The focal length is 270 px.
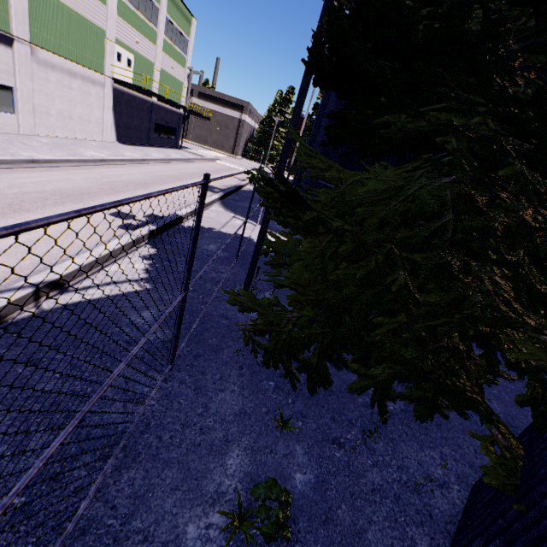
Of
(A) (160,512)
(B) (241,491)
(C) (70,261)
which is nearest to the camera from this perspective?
(A) (160,512)

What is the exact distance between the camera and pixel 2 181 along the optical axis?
9883 mm

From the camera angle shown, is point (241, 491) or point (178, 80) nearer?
point (241, 491)

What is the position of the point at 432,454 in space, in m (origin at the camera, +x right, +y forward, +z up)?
(2.64, 4.53, -2.99)

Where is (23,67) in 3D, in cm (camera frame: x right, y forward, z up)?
(-1471, 1609, 1210)

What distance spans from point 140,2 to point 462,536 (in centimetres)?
3706

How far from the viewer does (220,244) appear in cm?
1027

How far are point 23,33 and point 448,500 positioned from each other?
2645 cm

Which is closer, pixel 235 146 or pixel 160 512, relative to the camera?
pixel 160 512

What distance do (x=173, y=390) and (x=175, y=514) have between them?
1.58m

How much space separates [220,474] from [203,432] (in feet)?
1.91

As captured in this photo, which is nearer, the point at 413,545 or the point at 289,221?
the point at 413,545

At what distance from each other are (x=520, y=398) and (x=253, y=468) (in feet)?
11.3

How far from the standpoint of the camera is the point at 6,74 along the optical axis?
15523 millimetres

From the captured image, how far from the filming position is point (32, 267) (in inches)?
238

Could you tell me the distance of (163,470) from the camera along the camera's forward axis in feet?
10.5

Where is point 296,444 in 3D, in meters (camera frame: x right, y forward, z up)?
(0.33, 3.98, -2.48)

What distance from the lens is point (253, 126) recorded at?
70.6m

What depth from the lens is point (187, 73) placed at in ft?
118

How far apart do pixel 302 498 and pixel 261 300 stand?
2.65 metres

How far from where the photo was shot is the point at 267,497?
3.04m

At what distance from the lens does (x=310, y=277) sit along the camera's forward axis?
15.3 ft

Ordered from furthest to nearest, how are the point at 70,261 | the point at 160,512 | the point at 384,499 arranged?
1. the point at 70,261
2. the point at 384,499
3. the point at 160,512
